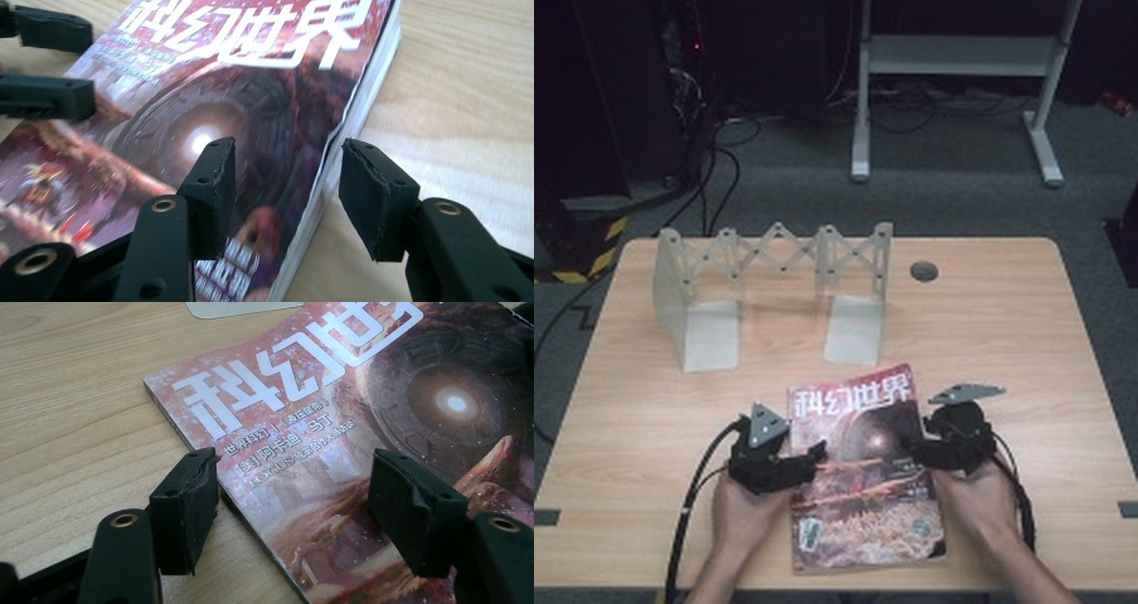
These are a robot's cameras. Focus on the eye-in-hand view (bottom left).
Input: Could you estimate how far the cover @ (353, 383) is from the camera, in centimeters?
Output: 13.7 centimeters
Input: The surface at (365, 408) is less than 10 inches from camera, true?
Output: yes
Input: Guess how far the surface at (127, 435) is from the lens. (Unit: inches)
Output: 4.7 inches
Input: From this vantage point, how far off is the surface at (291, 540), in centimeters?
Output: 8.3 centimeters
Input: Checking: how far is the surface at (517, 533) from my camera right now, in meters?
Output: 0.057 meters
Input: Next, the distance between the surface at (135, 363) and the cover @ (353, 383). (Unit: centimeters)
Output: 11.6 centimeters
